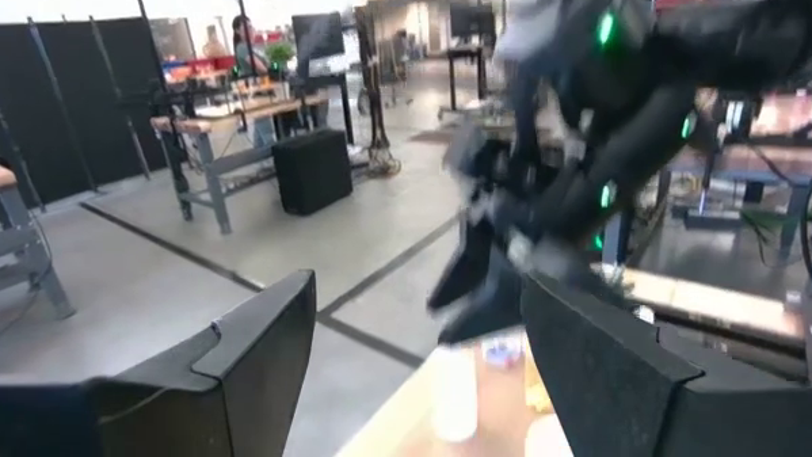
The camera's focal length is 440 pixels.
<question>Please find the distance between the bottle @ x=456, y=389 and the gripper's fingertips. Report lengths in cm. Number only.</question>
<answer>25.3</answer>
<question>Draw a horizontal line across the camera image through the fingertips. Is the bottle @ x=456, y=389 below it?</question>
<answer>yes</answer>
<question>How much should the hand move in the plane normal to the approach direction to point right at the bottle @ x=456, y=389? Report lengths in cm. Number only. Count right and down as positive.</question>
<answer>[4.1, 18.2]</answer>
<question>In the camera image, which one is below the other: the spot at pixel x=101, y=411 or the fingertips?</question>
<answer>the spot at pixel x=101, y=411</answer>
